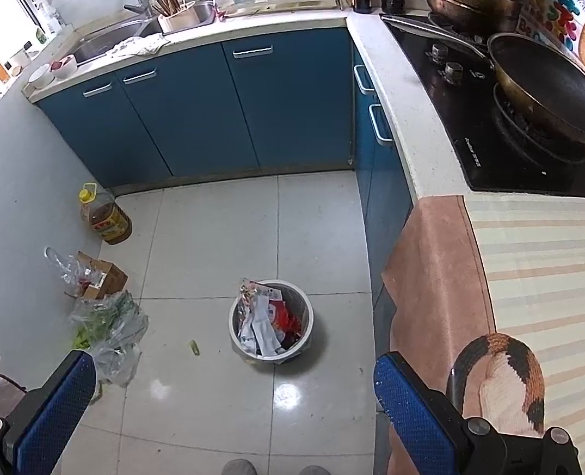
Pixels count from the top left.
Which lies at the greater depth: pixel (x=339, y=199) or pixel (x=239, y=361)?
That's pixel (x=339, y=199).
Which lies at the greater depth: pixel (x=250, y=176) or pixel (x=52, y=112)?
That's pixel (x=250, y=176).
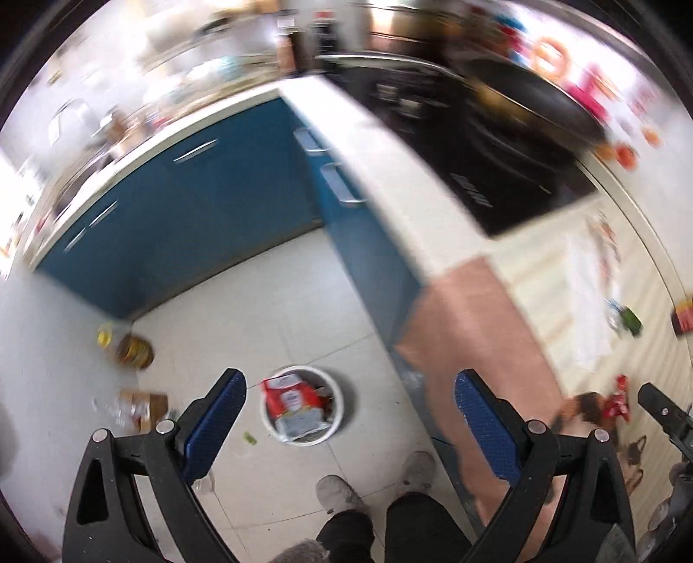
Which lies at the greater depth: pixel (x=355, y=146) or pixel (x=376, y=457)?
That's pixel (x=376, y=457).
Which lies at the greater depth: pixel (x=307, y=275) or pixel (x=226, y=137)?
That's pixel (x=307, y=275).
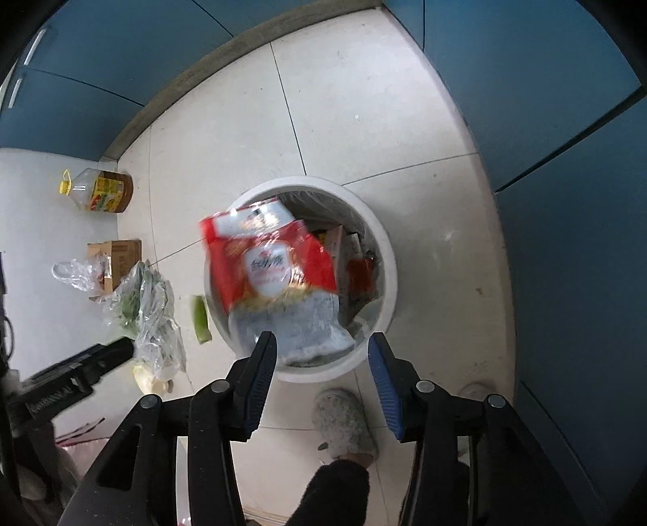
Which lies at the greater depth: pixel (x=465, y=323) or pixel (x=245, y=73)?
That's pixel (x=245, y=73).
